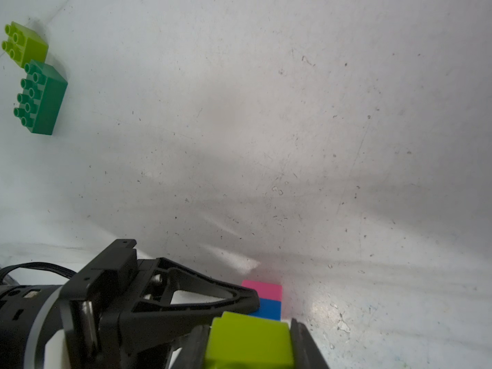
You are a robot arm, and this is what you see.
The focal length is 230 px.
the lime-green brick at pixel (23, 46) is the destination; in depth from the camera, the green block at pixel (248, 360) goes farther
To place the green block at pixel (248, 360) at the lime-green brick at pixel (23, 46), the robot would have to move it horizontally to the left in the image.
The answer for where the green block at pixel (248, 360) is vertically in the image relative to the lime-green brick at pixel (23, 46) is down.
